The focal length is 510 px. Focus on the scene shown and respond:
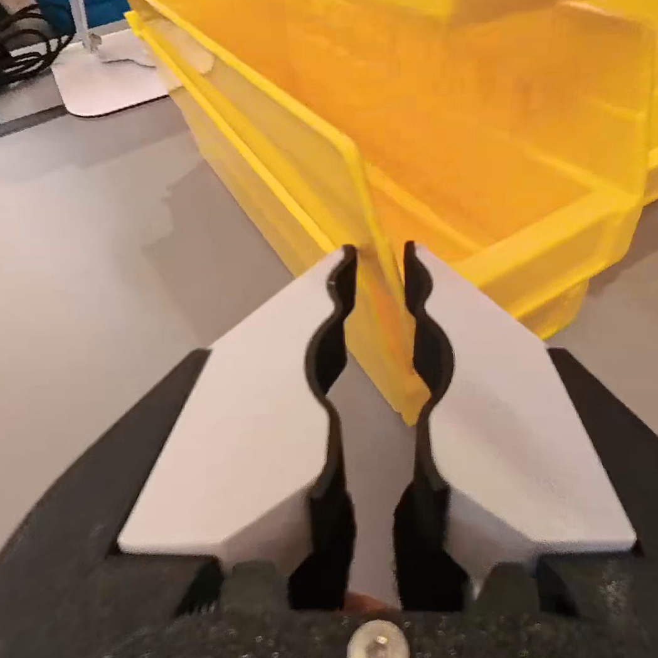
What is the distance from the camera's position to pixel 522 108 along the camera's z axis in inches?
7.49

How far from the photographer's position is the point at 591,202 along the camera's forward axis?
166 millimetres

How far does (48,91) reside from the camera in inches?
19.39

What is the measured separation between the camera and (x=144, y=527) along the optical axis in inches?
2.77

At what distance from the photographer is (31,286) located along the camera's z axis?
330 millimetres

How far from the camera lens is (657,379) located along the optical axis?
0.227 m

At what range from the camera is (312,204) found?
0.172 metres

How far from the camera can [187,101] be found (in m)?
0.291
